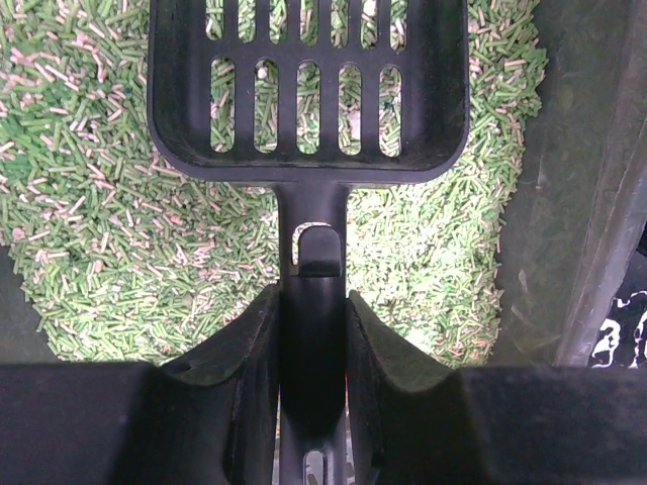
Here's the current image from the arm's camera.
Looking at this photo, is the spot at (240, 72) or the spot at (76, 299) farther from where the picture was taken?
the spot at (76, 299)
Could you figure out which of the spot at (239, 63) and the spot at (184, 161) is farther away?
the spot at (239, 63)
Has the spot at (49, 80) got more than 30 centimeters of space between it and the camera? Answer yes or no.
no
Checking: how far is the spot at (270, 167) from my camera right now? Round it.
12 centimeters
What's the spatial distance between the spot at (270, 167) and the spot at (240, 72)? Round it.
4 centimeters
